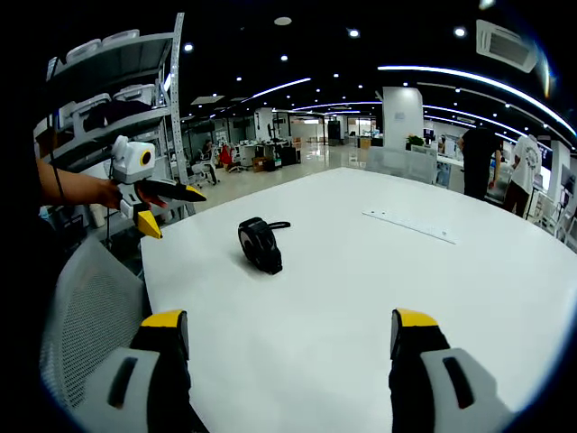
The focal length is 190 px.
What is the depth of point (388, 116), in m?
4.455
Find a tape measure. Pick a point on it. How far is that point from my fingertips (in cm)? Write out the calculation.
Where the fingertips would meet: pixel (297, 310), depth ≈ 12.5 cm
Tape measure: pixel (261, 244), depth ≈ 32.6 cm
Forward = object depth − fingertip depth = 32.6 − 12.5 = 20.1 cm
Right of the fingertips ≈ -5.6 cm
Down from the fingertips ≈ -2.5 cm
Distance = √(forward² + right² + down²) = √(20.1² + (-5.6)² + (-2.5)²) = 21.0 cm
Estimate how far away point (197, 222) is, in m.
0.554
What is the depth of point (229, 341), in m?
0.211
